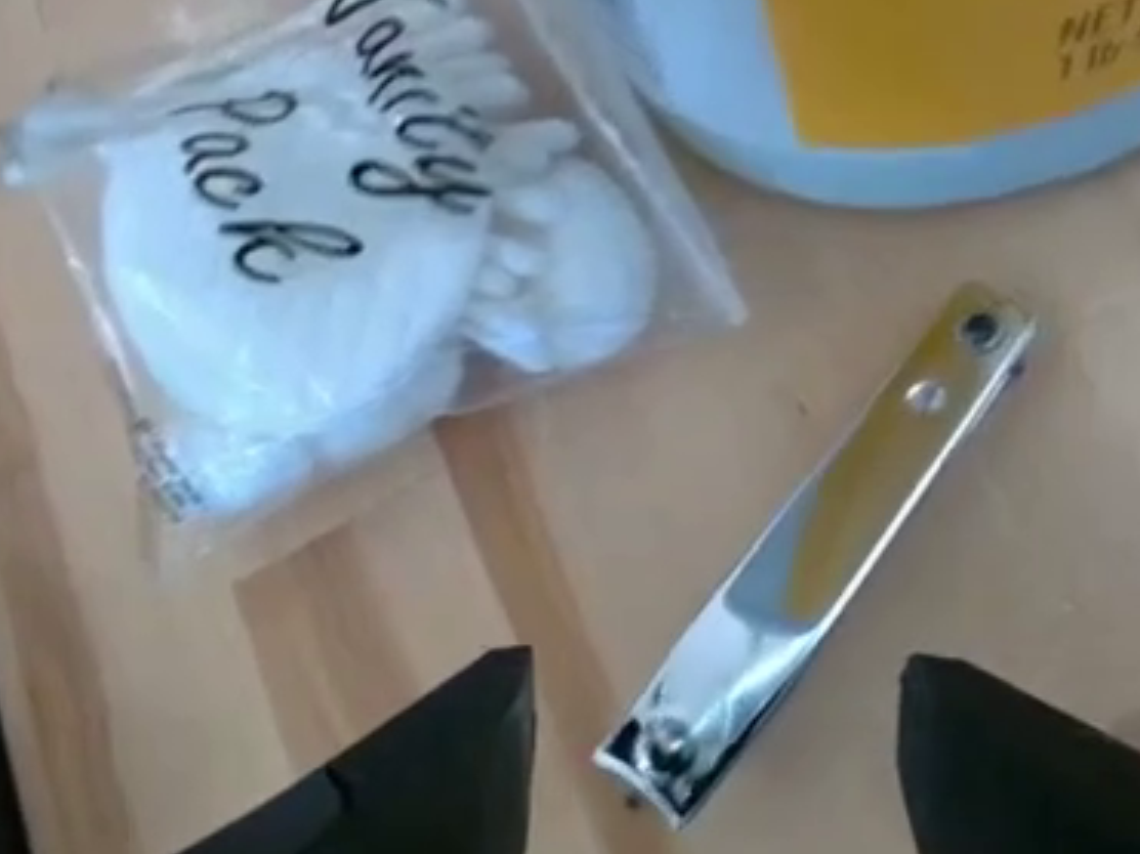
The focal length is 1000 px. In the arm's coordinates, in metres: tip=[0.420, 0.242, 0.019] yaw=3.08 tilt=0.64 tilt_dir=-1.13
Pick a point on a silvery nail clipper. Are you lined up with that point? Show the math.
Silvery nail clipper: at (821, 597)
Going straight down, the gripper lands at: (755, 687)
Gap right in the picture ~ 0.008 m
Gap up in the picture ~ 0.011 m
Picture right, in the arm's axes = (cos(yaw), sin(yaw)) = (cos(3.08), sin(3.08)) = (-0.998, 0.062)
Picture up, in the arm's axes = (-sin(yaw), cos(yaw)) = (-0.062, -0.998)
Move = gap right * picture right + gap up * picture up = 0.008 * (-0.998, 0.062) + 0.011 * (-0.062, -0.998) = (-0.009, -0.010) m
Goal = tip + move = (0.420, 0.242) + (-0.009, -0.010) = (0.411, 0.232) m
Distance to move = sqrt((-0.009)**2 + (-0.010)**2) = 0.013 m
Lined up (within 0.02 m)? 0.013 < 0.02, so yes
